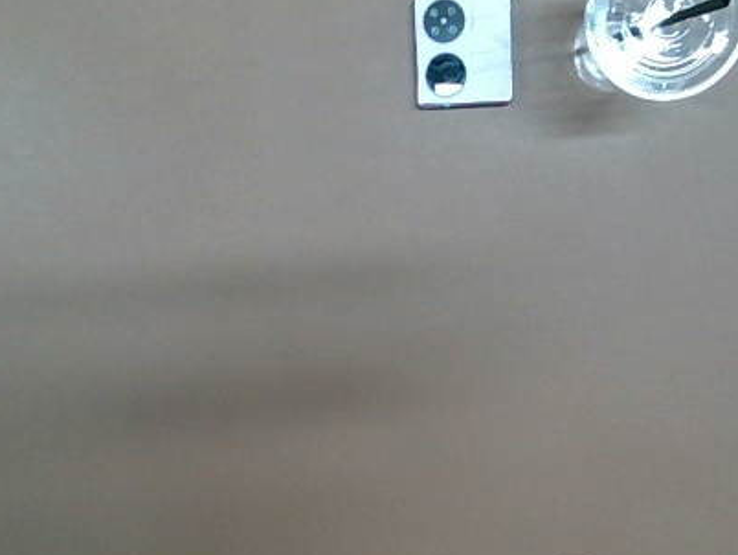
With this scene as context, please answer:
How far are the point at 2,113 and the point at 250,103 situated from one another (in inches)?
8.32

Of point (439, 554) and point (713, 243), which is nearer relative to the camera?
point (713, 243)

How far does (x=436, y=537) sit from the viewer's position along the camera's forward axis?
0.64m

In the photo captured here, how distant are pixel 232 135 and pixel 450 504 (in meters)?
0.37

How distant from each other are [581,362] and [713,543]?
21.1 cm

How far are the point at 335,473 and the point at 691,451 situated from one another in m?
0.32

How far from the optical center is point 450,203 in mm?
590

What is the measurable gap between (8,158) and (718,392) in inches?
25.14

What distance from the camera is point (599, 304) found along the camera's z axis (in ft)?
1.94

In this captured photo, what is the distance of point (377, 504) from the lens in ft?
2.09

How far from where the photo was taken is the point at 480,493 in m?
0.63

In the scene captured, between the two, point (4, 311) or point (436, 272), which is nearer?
point (436, 272)

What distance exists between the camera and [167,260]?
2.031 ft

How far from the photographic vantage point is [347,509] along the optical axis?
64.2cm

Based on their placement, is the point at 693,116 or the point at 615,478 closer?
the point at 693,116

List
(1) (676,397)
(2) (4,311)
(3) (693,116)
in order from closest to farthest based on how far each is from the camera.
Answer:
(3) (693,116)
(1) (676,397)
(2) (4,311)

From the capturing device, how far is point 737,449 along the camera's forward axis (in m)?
0.60

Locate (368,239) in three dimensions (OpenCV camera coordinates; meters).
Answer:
(0.000, -0.031, 0.601)

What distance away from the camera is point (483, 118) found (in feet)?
1.90

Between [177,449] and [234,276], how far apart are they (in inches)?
6.74

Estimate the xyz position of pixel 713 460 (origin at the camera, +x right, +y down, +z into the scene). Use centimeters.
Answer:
(30.3, 16.1, 60.3)

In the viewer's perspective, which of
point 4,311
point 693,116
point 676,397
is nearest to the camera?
point 693,116

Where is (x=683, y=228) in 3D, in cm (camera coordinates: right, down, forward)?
(25.9, -4.0, 57.5)
